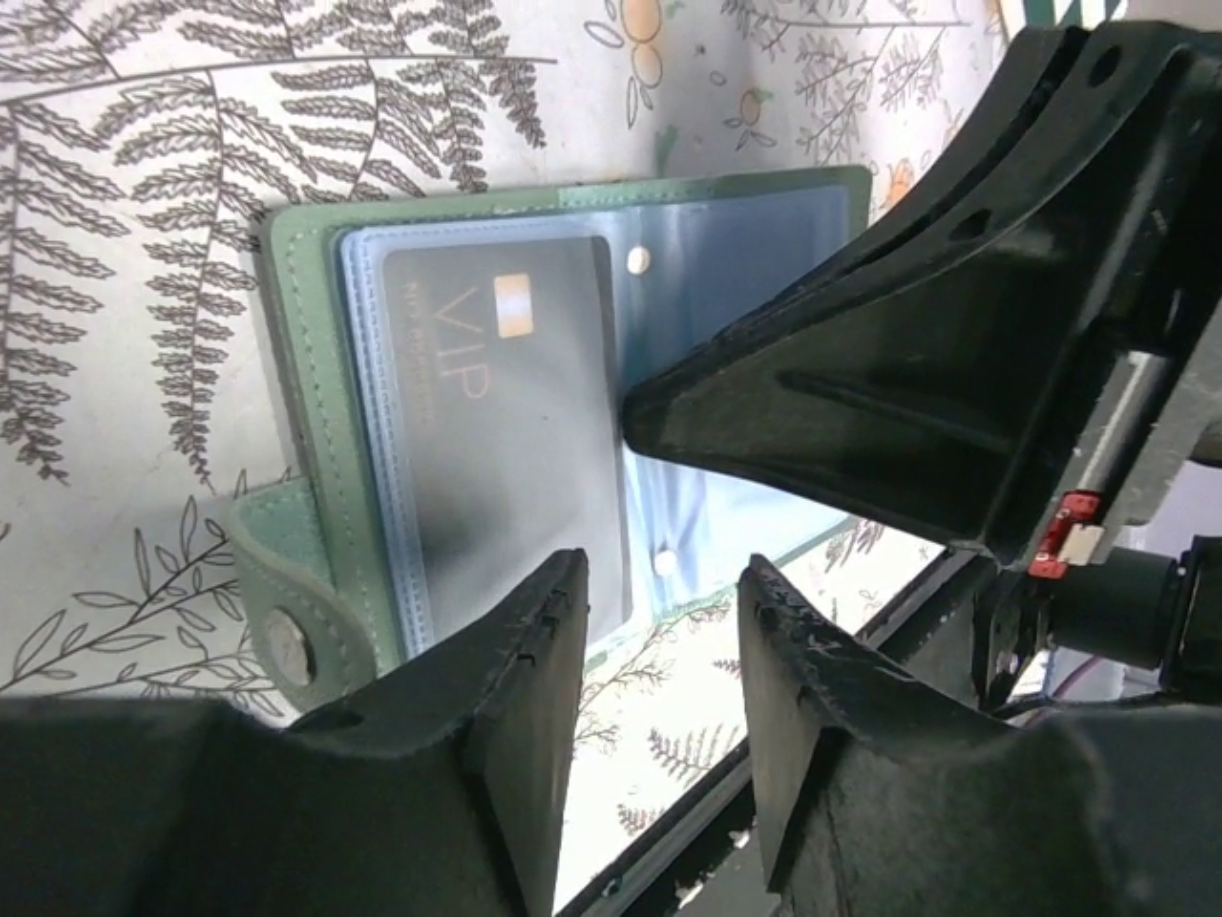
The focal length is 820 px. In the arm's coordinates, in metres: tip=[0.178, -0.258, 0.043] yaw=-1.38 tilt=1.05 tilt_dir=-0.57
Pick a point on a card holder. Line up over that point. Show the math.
Card holder: at (703, 243)
Spot straight below the gripper: (543, 540)
Error right in the image ≈ 0.052 m
Error up in the image ≈ 0.061 m
Image right, in the arm's axes = (cos(yaw), sin(yaw)) = (cos(-1.38), sin(-1.38)) = (0.190, -0.982)
Image up, in the arm's axes = (-sin(yaw), cos(yaw)) = (0.982, 0.190)
Move = error right × image right + error up × image up = 0.052 × (0.190, -0.982) + 0.061 × (0.982, 0.190) = (0.070, -0.039) m
Target = tip + move = (0.178, -0.258) + (0.070, -0.039) = (0.248, -0.297) m
Distance to move = √(0.070² + (-0.039)²) = 0.080 m
Lined up before the move (within 0.02 m)? 0.080 ≥ 0.02, so no
